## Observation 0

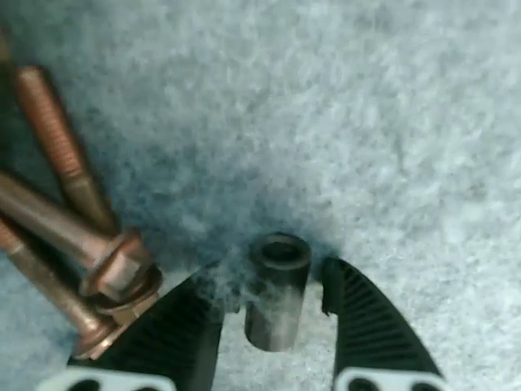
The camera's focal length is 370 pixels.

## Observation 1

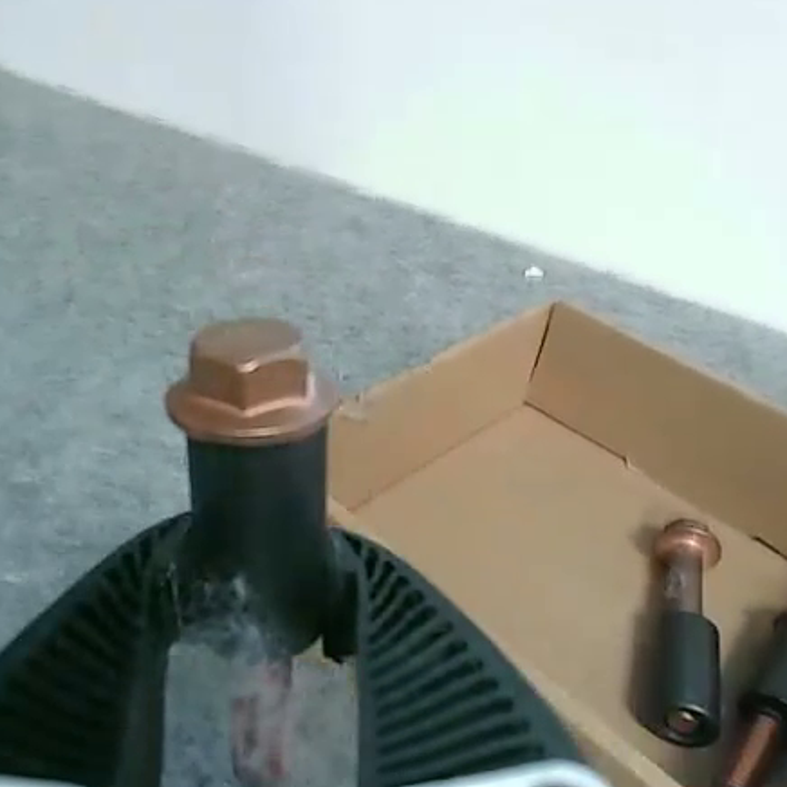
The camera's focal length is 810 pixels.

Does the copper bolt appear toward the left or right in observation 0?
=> Left.
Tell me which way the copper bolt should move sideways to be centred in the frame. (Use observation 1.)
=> Right.
